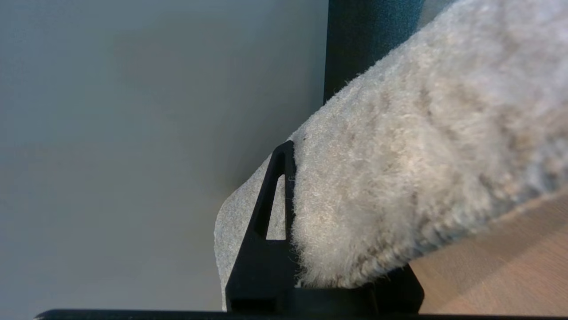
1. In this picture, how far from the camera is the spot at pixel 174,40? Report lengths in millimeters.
175 mm.
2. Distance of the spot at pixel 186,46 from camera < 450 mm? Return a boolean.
True
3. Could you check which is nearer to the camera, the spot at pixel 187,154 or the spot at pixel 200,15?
Pretty sure it's the spot at pixel 200,15.
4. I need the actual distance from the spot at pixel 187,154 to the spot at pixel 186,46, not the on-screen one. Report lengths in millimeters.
Best guess: 80 mm.
